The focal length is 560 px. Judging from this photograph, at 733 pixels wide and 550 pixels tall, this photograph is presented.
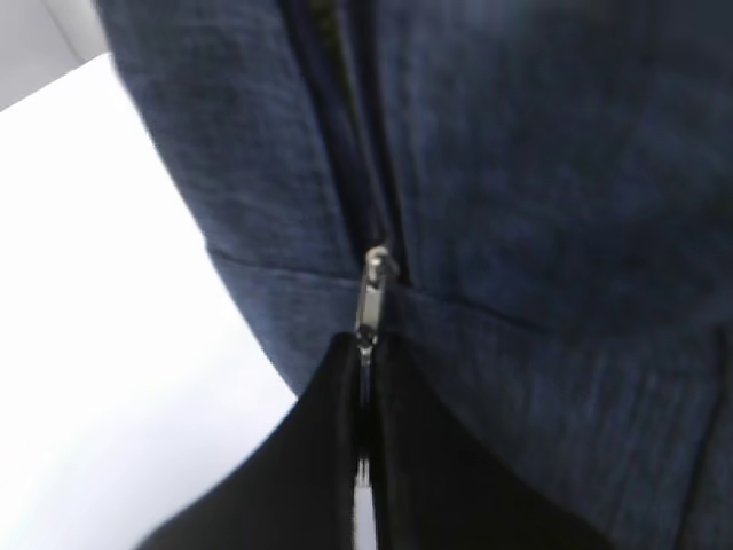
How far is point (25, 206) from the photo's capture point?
39.2cm

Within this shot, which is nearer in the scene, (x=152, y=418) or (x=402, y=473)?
(x=402, y=473)

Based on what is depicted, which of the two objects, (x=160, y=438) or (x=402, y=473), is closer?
(x=402, y=473)

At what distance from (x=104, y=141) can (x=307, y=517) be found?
1.472 ft

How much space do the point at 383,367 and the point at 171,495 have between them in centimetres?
12.2

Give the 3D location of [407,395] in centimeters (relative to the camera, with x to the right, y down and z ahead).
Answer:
(0.6, 2.3, 9.1)

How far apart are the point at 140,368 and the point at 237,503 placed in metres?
0.189

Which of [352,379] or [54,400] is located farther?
[54,400]

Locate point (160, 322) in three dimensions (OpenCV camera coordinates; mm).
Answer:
(-93, 30, 252)

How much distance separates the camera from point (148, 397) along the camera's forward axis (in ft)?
0.724

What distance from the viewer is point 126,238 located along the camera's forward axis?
1.043 feet

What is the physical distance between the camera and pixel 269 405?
0.656 feet

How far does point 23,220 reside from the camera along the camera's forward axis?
0.375 m

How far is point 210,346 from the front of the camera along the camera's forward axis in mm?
231

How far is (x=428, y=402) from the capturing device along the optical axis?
89 mm

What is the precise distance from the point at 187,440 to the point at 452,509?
0.159 meters

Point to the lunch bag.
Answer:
[515,173]

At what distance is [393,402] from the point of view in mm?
89
